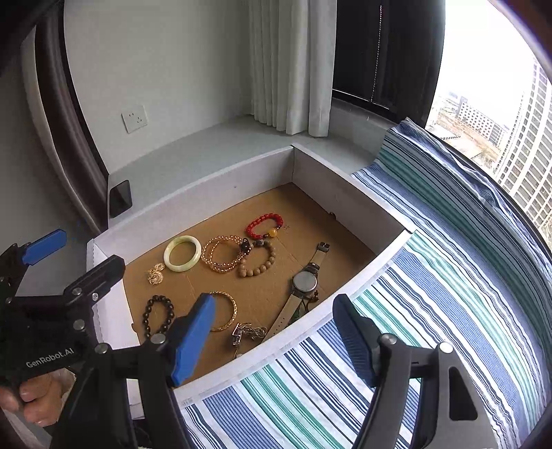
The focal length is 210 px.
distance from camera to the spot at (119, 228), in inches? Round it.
around 12 inches
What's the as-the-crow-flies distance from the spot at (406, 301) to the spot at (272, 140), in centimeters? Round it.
around 63 centimeters
